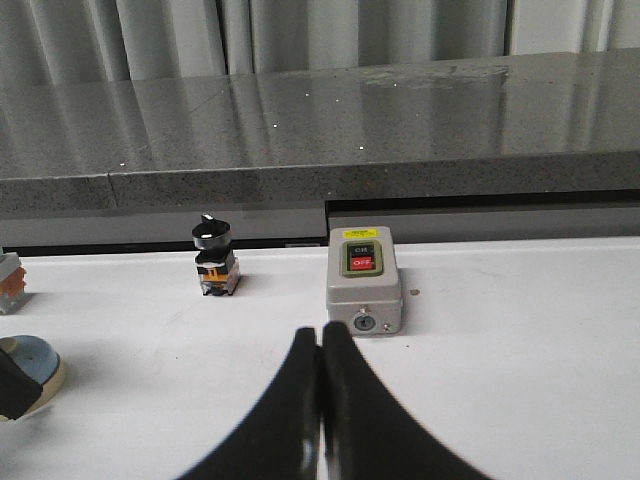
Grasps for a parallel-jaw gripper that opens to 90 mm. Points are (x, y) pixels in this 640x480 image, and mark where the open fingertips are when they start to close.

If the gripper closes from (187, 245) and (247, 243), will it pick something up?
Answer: Yes

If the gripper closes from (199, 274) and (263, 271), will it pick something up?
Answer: No

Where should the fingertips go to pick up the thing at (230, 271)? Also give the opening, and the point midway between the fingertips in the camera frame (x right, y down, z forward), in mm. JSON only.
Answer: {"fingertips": [[185, 252], [244, 249]], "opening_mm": 55, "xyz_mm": [-95, 21, 457]}

